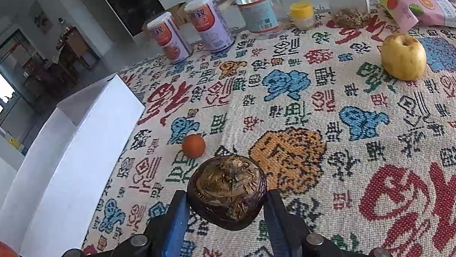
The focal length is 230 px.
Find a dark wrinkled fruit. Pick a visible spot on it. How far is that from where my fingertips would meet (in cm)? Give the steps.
Where the fingertips would meet: at (226, 202), depth ≈ 12.9 cm
Dark wrinkled fruit: at (226, 189), depth ≈ 10.5 cm
Forward = object depth - fingertip depth = 10.5 - 12.9 = -2.4 cm
Right of the fingertips ≈ 0.0 cm
Down from the fingertips ≈ -1.3 cm
Total distance = √(forward² + right² + down²) = √((-2.4)² + 0.0² + (-1.3)²) = 2.7 cm
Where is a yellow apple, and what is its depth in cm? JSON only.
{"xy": [402, 51], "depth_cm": 20.3}
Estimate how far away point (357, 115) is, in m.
0.237
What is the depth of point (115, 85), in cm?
38.9
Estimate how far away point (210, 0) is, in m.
0.398
